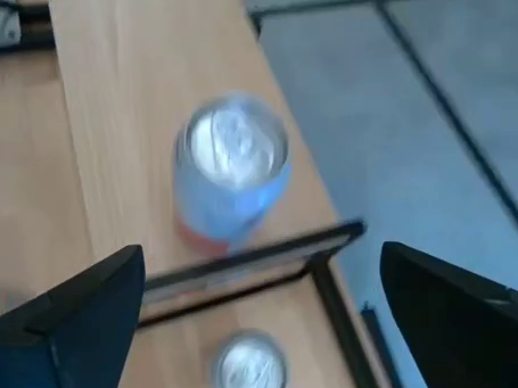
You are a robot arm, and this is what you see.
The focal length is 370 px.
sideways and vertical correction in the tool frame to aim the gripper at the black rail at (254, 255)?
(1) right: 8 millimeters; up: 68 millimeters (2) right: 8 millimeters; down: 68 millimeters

(2)

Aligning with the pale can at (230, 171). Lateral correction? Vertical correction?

Left: 9 millimeters; up: 6 millimeters

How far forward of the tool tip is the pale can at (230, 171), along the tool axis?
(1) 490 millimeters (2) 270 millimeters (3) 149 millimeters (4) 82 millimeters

(4)

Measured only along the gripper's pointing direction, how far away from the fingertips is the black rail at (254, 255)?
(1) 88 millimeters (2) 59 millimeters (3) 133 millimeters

(3)

